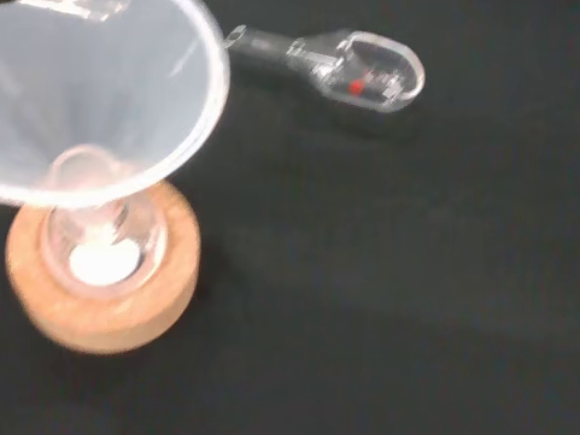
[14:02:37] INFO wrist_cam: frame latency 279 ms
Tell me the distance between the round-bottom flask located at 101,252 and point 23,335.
About 5.7 cm
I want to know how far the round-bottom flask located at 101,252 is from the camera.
About 29.3 cm
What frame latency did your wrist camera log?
279 ms
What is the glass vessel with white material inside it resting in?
A round, tan, cork-like ring
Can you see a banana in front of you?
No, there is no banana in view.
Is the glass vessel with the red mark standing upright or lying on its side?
Lying on its side
